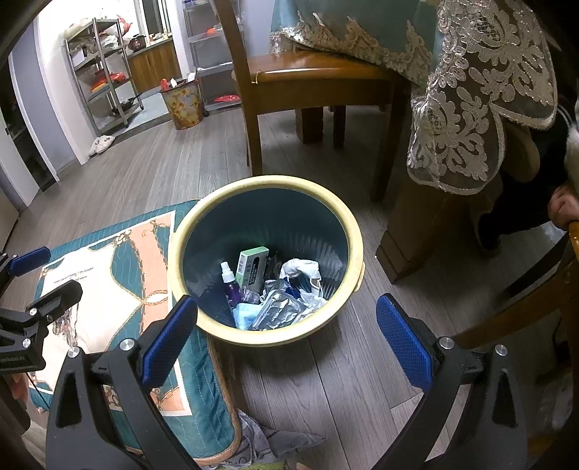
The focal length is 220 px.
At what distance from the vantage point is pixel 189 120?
1.127 meters

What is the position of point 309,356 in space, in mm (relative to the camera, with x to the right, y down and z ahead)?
(47, 252, 418)

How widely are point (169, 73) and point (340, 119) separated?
294.7 centimetres

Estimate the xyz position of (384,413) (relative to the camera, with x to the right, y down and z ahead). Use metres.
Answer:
(0.202, 0.368, 0.320)

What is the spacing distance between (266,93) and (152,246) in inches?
13.43

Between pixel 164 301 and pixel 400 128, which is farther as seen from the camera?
pixel 400 128

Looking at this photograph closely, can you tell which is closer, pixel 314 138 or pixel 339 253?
pixel 339 253

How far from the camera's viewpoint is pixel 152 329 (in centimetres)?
7.4

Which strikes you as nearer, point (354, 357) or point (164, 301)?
point (164, 301)

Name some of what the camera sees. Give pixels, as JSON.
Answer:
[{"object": "grey cloth scrap", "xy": [268, 445]}]

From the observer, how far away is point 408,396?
1.092ft

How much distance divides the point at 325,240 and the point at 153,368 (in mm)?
332

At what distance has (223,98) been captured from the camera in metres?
1.218

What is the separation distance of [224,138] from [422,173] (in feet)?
3.185

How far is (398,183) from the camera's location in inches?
28.46

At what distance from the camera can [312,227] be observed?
1.253 feet

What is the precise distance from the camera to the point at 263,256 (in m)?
0.447

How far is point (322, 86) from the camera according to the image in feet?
1.149
